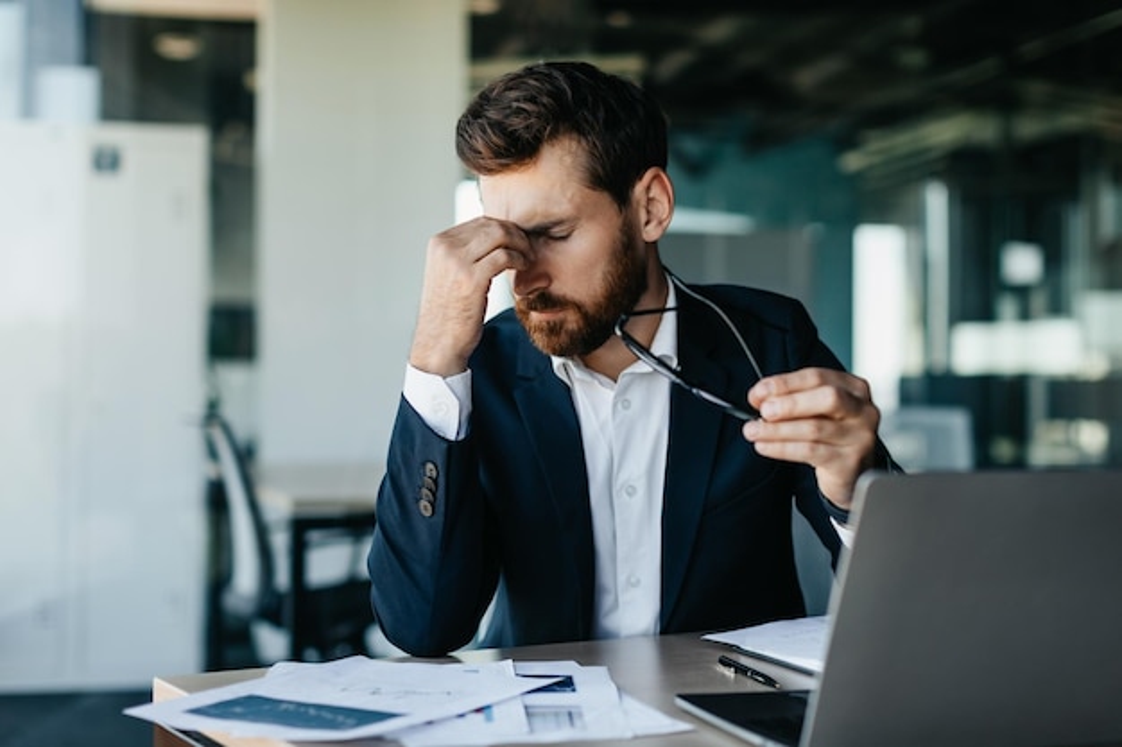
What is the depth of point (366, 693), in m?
1.128
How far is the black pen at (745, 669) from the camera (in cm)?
131.3
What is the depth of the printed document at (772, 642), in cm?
143.9
